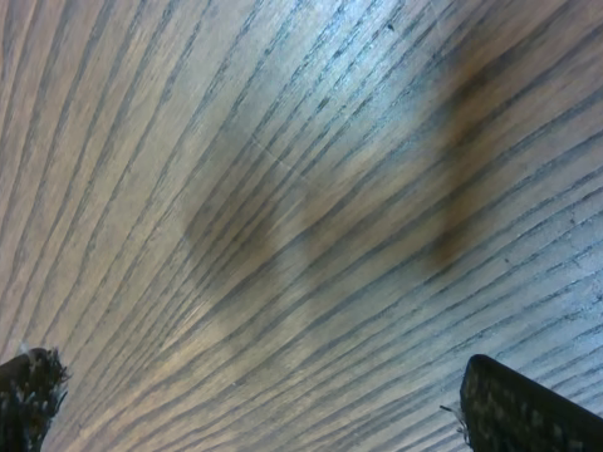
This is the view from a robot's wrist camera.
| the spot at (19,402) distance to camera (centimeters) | 8 |
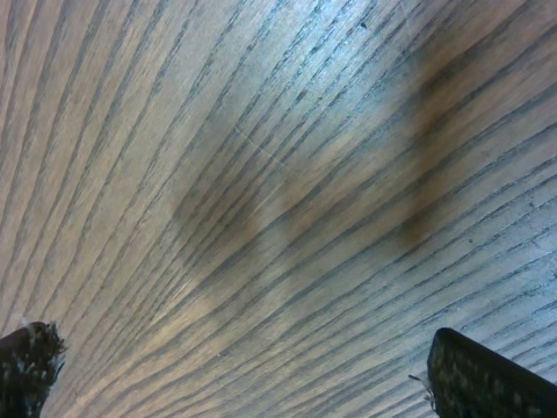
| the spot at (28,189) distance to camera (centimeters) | 16 |
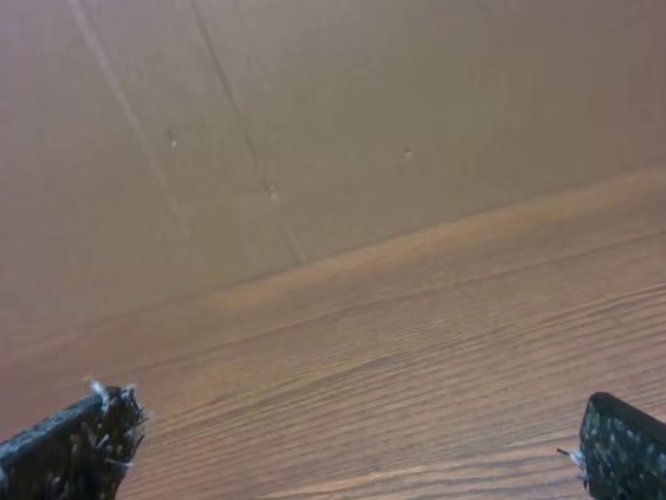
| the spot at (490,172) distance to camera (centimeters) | 58 |
